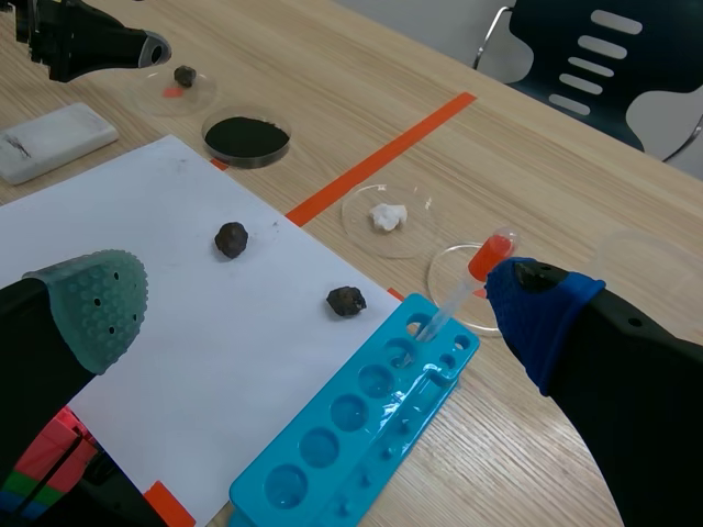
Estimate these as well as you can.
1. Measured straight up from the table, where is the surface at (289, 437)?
Its height is 0.073 metres.
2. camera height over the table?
The camera is at 0.287 metres.
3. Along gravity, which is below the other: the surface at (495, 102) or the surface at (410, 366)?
The surface at (495, 102) is lower.
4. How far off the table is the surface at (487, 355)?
Its height is 0.000 metres.
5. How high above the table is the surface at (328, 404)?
Its height is 0.073 metres.
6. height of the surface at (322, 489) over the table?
Its height is 0.073 metres.
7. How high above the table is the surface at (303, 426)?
It's 0.073 metres up.
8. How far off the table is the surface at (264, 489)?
Its height is 0.072 metres.
